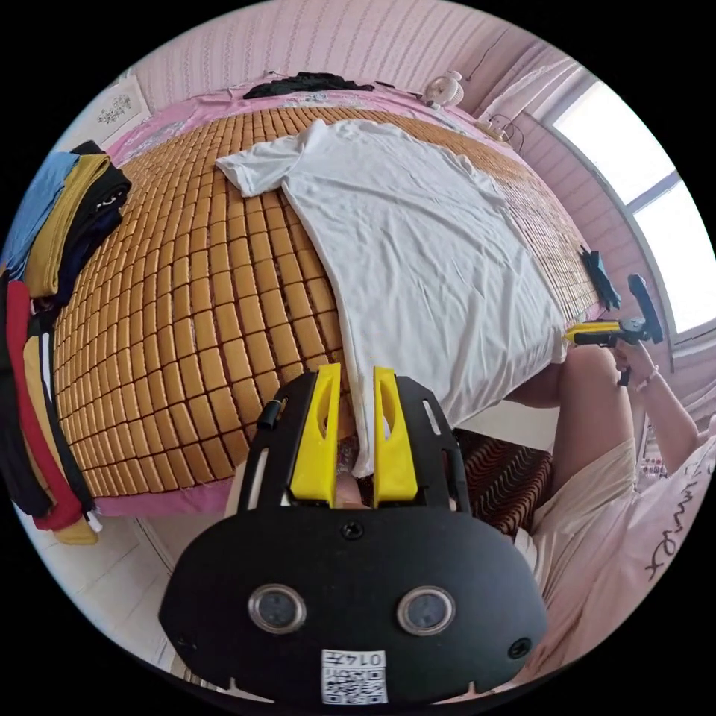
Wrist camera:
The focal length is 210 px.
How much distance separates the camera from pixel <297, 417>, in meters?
0.085 m

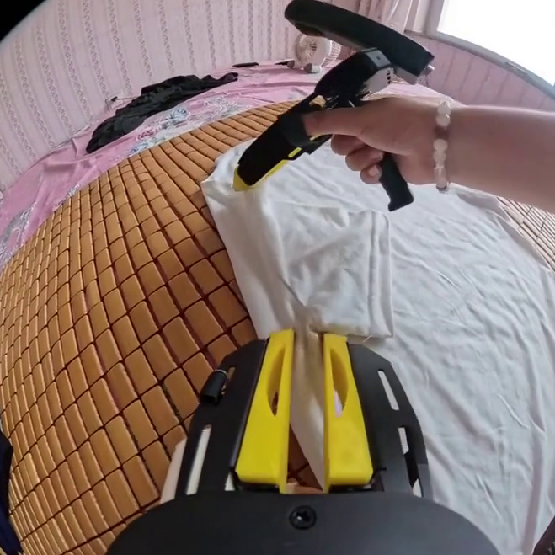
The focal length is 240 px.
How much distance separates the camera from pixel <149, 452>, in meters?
0.150 m

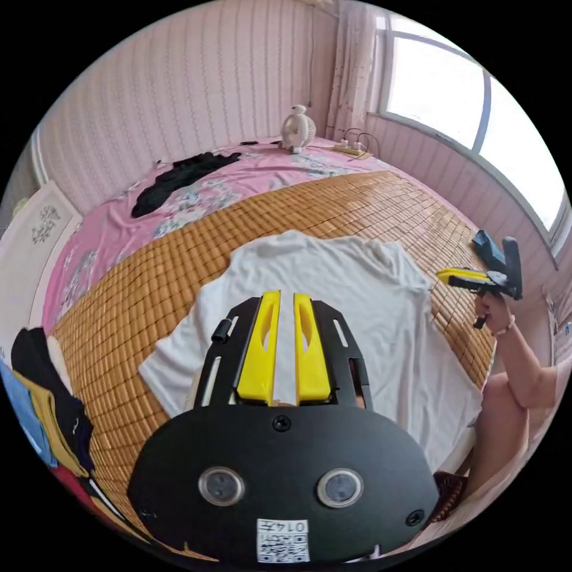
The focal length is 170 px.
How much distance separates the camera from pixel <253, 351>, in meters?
0.077 m

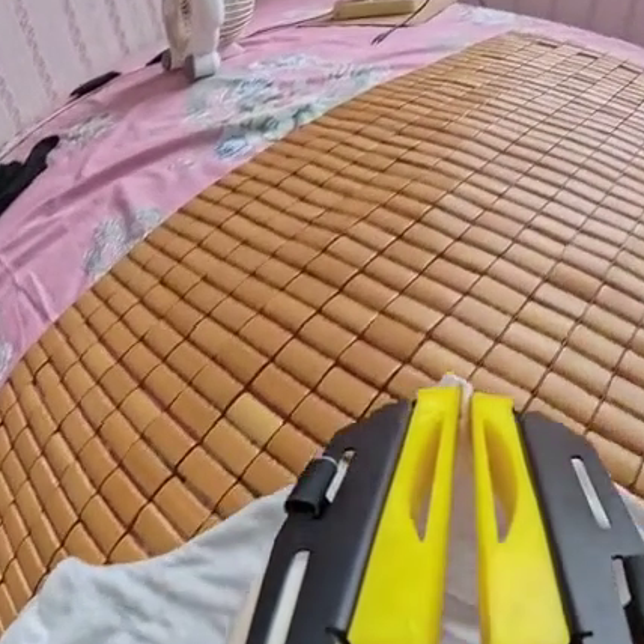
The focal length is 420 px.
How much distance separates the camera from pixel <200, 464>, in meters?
0.278 m

